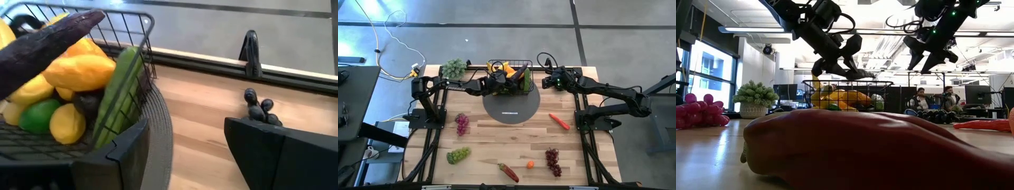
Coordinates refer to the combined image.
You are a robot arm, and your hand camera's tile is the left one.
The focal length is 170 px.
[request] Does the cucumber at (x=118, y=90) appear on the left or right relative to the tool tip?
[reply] left
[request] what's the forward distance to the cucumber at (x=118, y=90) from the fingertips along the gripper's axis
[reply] 0.083 m
